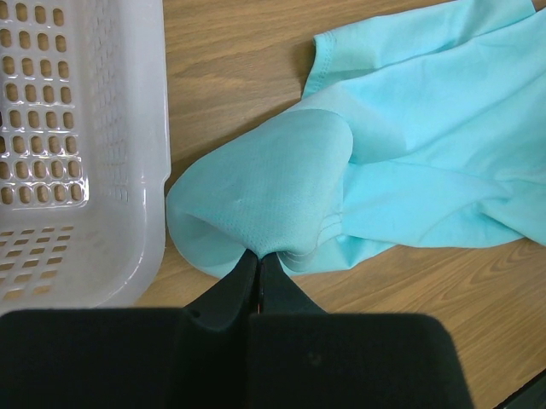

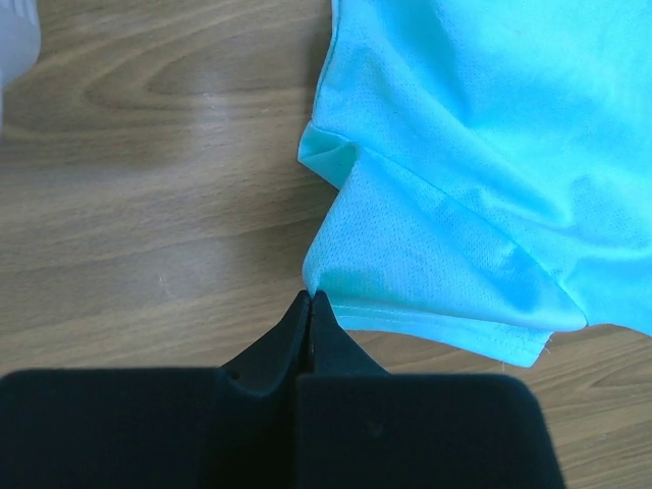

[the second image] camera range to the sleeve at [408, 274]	17.5 cm
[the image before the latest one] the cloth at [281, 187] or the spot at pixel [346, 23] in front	The cloth at [281, 187]
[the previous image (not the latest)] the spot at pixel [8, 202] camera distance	20.9 cm
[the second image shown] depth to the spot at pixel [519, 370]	23.2 cm
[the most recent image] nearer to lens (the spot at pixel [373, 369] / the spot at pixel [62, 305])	The spot at pixel [373, 369]
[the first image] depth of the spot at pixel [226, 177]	18.6 cm
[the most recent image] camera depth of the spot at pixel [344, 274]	16.7 cm
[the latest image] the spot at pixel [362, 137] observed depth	17.1 cm
